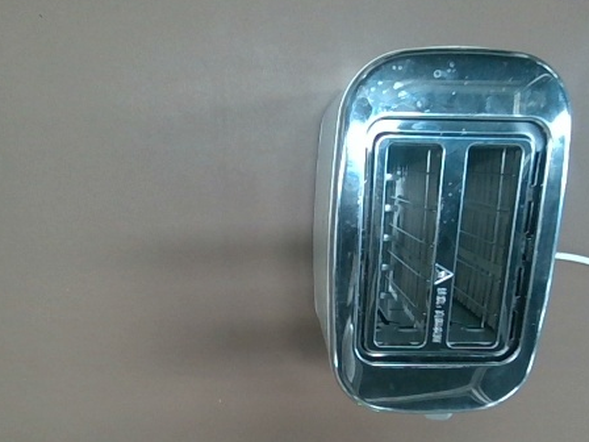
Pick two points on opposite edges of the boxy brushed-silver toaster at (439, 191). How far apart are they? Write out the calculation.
Actual size ≈ 24.7 cm
Edge pixels: (421, 412), (452, 47)
Size in the image = √((452 - 421)² + (412 - 47)²) = 366 px
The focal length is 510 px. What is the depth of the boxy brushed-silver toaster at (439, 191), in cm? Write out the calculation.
Distance from the camera = focal length × actual size / size in the image = 510 × 24.7 / 366 = 34.4 cm
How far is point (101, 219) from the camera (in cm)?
51.7
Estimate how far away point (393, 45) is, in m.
0.48
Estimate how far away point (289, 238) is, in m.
0.52
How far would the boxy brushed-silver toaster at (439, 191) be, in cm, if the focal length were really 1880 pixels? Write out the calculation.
Distance from the camera = focal length × actual size / size in the image = 1880 × 24.7 / 366 = 126.9 cm
